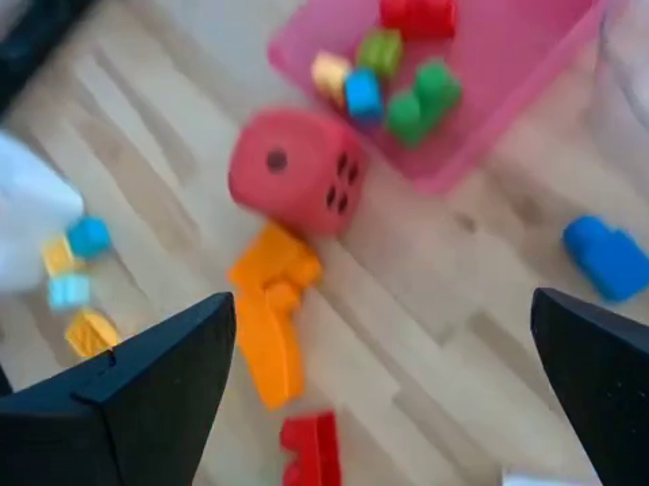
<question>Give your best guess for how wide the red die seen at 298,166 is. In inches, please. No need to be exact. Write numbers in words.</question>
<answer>four inches</answer>
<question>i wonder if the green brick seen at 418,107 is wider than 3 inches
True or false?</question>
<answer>false</answer>
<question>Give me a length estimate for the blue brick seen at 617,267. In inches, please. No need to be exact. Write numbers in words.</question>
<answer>two inches</answer>
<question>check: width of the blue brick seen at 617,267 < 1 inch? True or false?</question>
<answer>false</answer>
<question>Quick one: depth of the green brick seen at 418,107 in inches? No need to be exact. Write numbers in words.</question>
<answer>thirteen inches</answer>
